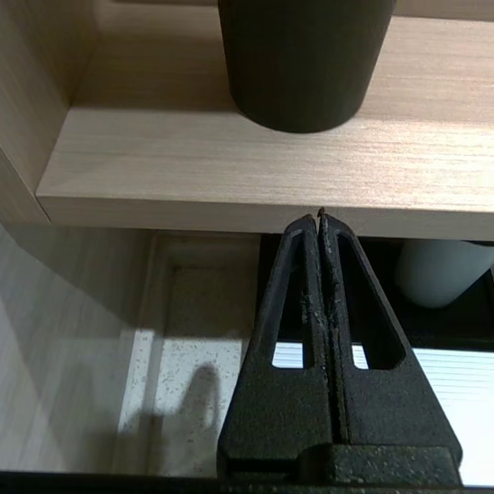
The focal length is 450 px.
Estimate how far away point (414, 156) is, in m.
0.191
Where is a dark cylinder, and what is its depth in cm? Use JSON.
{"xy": [302, 43], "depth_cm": 15.6}
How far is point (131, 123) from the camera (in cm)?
19.3
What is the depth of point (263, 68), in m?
0.169
